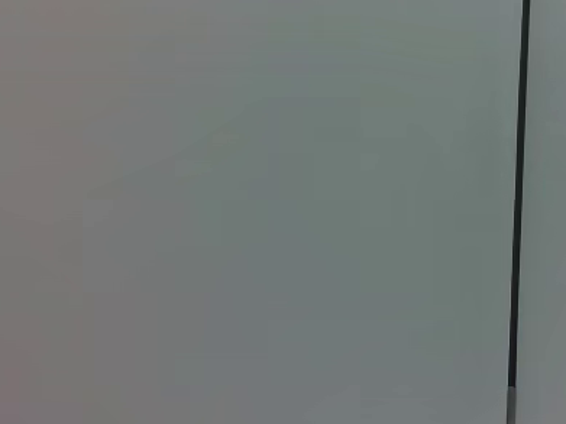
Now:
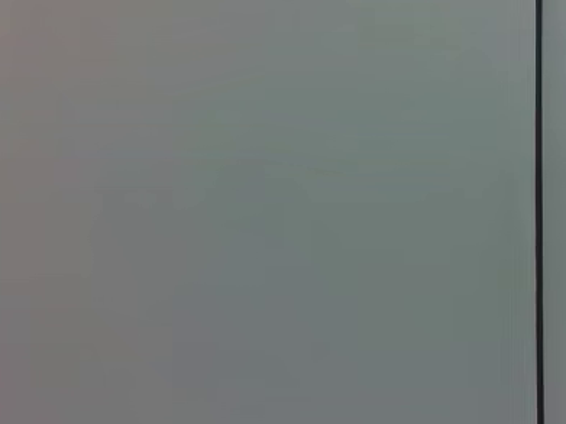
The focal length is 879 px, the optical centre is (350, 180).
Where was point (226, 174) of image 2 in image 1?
[176, 57]
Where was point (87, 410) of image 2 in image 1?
[18, 309]
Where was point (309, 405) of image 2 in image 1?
[261, 311]
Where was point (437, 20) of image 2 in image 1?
out of view
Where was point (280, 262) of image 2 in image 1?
[234, 156]
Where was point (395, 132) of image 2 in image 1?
[366, 17]
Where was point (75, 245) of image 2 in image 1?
[7, 130]
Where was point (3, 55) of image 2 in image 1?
out of view
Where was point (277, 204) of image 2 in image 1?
[232, 93]
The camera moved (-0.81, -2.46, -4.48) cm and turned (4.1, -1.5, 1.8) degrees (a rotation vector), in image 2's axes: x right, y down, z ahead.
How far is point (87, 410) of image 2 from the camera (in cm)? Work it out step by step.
Match in image 1: (18, 309)
Lens distortion: small
Corrected for the turn = (18, 309) rotated by (-4.1, 1.5, -1.8) degrees = (45, 383)
Parallax in x = 45 - 87 = -42 px
Pixels from centre = 45 - 350 = -305 px
Depth = (focal length · move right - pixels from centre · move ahead) / parallax = (879 · (-0.81) - (-305) · (-4.48)) / (-42) = (-711.99 - 1366.4) / (-42) = -2078.39 / (-42) = 49.5 cm
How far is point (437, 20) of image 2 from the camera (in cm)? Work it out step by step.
Match in image 1: out of view, so can't triangulate
Depth ≈ 52.0 cm
